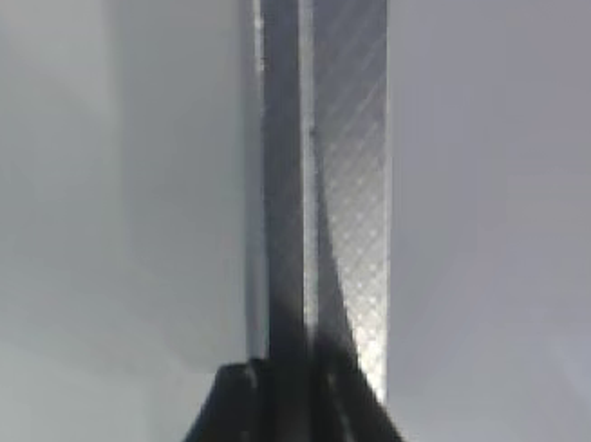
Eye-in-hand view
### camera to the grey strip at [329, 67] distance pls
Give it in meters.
0.118 meters

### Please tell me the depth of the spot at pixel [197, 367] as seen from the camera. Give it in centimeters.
13.5 centimeters

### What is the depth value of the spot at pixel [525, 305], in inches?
5.3 inches

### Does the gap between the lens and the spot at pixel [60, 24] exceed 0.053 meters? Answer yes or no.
Yes

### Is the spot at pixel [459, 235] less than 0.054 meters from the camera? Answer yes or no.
No

